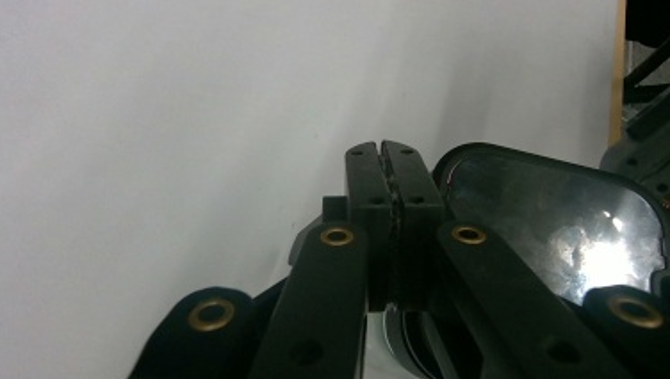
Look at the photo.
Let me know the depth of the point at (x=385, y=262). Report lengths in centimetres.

8.5 centimetres

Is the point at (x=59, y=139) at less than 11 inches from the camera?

yes

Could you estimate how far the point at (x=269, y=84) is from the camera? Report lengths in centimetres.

22.0 centimetres

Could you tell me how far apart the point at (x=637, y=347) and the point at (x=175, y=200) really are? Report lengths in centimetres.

18.1 centimetres

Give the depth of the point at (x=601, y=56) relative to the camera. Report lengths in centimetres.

29.2 centimetres

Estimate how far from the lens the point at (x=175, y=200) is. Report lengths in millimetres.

188 millimetres

